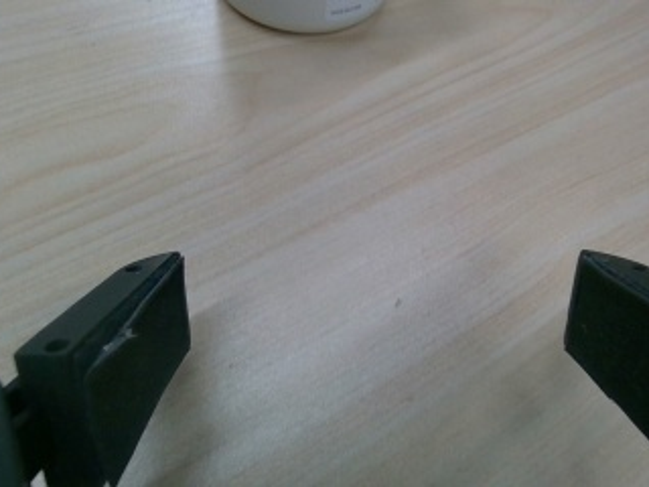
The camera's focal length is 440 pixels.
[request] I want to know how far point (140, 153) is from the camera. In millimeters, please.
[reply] 130 mm
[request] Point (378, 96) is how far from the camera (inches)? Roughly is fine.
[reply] 6 in
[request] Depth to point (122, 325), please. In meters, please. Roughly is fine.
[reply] 0.07 m
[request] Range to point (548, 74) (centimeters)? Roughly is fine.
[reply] 17 cm
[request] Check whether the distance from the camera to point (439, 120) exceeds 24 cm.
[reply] nope
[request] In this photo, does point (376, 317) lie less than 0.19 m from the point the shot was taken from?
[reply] yep
